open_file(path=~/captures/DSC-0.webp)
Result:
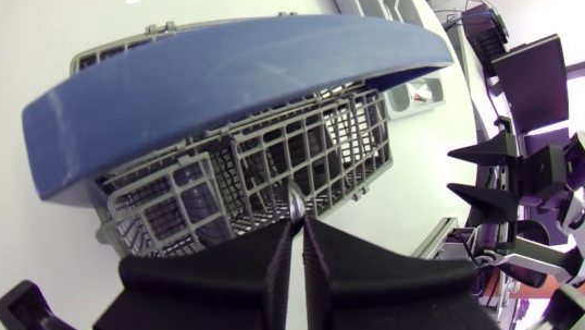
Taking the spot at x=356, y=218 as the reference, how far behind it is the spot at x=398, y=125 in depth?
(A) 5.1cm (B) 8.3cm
B
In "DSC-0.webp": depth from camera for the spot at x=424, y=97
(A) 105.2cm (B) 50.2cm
B
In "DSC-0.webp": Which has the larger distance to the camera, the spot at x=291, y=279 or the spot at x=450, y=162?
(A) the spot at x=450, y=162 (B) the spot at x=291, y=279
A
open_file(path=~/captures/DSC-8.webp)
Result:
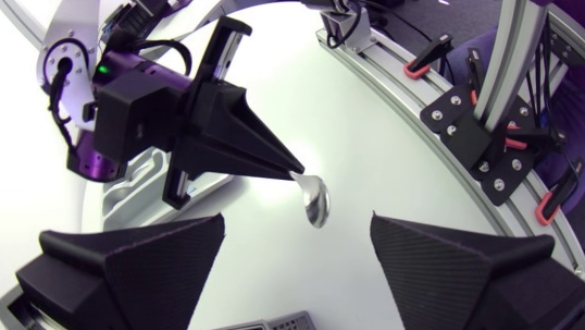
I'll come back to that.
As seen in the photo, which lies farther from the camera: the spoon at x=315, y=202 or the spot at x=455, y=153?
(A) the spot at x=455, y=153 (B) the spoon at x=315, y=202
A
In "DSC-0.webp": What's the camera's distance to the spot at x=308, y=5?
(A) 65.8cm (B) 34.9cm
B
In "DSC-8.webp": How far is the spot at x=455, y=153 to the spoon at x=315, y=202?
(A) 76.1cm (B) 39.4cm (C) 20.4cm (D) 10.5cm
C
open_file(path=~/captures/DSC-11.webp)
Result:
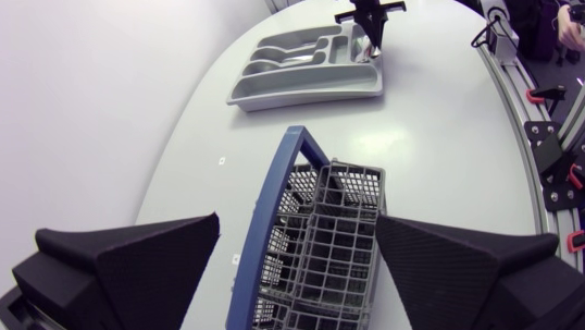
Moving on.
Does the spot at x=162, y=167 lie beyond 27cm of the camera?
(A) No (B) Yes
B
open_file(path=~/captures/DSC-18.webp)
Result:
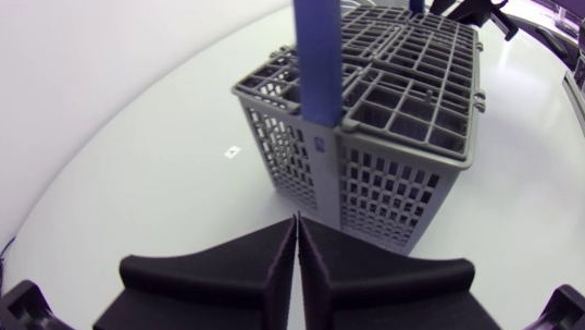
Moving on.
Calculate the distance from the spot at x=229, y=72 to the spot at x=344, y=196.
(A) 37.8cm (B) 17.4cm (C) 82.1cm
A
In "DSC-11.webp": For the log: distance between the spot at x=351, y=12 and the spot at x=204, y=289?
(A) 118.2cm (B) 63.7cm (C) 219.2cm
B
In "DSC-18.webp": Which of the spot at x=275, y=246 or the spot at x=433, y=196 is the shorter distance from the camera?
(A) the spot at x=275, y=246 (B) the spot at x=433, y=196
A
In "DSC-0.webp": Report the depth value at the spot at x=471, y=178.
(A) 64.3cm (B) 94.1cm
A
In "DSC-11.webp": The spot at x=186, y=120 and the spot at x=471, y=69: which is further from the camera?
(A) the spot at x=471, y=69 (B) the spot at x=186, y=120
B
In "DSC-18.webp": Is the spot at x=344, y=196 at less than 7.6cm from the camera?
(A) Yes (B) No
B
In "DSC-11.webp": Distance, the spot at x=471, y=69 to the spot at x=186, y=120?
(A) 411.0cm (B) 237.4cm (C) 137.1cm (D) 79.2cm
D
